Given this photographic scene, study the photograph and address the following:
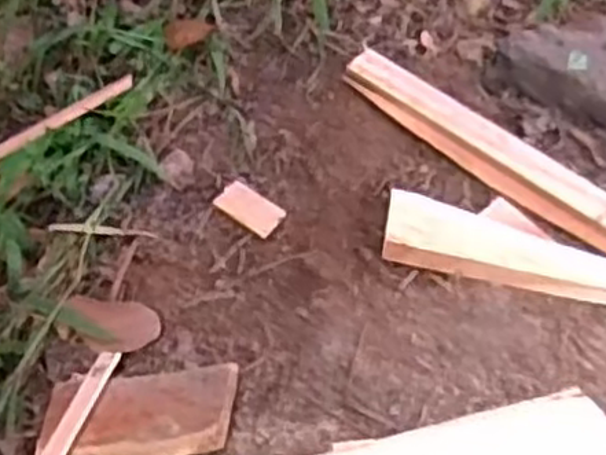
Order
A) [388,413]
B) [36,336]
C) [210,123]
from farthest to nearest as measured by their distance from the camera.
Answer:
1. [210,123]
2. [36,336]
3. [388,413]

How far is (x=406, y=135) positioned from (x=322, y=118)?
9.2 centimetres

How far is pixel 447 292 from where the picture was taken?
0.894 metres

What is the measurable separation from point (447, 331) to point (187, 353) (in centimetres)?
23.9

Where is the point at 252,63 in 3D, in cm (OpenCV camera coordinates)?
(-5.7, -18.4, 105.1)

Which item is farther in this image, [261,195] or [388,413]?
[261,195]

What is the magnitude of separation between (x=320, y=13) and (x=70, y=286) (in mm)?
412

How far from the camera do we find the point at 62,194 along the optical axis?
40.41 inches

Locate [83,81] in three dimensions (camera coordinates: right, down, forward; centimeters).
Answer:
(-26.4, -17.5, 111.2)

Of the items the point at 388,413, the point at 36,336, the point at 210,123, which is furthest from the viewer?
the point at 210,123

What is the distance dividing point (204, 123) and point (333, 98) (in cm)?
14.5

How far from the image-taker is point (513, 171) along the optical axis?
3.171ft

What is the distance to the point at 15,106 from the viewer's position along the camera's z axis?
112.3cm

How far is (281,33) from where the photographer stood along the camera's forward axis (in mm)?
1060

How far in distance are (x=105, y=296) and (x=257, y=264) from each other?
6.25 inches

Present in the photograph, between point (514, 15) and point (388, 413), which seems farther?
point (514, 15)

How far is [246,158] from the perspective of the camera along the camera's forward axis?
1.007m

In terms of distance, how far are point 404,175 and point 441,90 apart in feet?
0.370

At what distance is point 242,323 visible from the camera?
883mm

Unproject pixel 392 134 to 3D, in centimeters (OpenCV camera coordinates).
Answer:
(9.4, -9.9, 99.6)

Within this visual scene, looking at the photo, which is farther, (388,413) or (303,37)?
(303,37)

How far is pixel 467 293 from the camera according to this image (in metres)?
0.891

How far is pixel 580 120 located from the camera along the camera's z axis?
1018 mm
